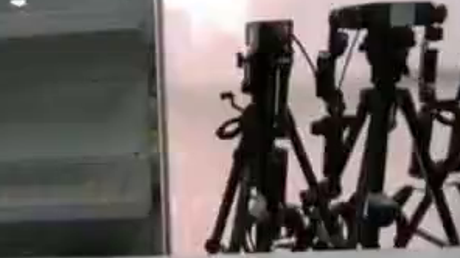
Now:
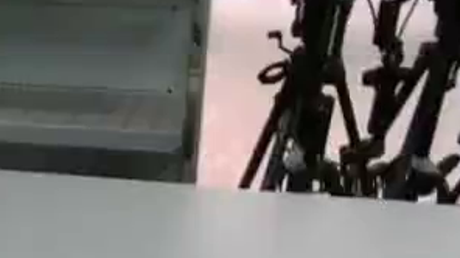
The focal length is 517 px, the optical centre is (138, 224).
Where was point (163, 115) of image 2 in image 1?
[131, 181]
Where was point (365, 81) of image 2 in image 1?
[314, 131]
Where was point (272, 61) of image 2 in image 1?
[228, 118]
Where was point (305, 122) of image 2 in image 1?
[264, 172]
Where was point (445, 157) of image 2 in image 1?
[398, 189]
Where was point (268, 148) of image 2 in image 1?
[233, 200]
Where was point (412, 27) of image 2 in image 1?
[350, 77]
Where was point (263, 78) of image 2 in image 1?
[221, 134]
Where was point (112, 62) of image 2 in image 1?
[79, 134]
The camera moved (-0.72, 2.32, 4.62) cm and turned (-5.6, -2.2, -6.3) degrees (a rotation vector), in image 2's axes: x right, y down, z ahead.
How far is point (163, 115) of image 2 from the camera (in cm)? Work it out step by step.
Same point in image 1: (131, 181)
Lens distortion: small
Corrected for the turn = (131, 181) rotated by (5.6, 2.2, 6.3) degrees = (158, 130)
Parallax in y = 130 − 115 = 15 px
Pixels from centre = 130 − 224 = -94 px
Depth = (focal length × move down − pixels from centre × move ahead) / parallax = (517 × 2.32 − (-94) × 4.62) / 15 = (1199.44 − (-434.28)) / 15 = 1633.72 / 15 = 108.9 cm
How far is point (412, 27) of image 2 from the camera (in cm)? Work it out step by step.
Same point in image 1: (350, 77)
Lens distortion: small
Corrected for the turn = (350, 77) rotated by (5.6, 2.2, 6.3) degrees = (399, 44)
Parallax in y = 44 − 27 = 17 px
Pixels from centre = 44 − 224 = -180 px
Depth = (focal length × move down − pixels from centre × move ahead) / parallax = (517 × 2.32 − (-180) × 4.62) / 17 = (1199.44 − (-831.6)) / 17 = 2031.04 / 17 = 119.5 cm
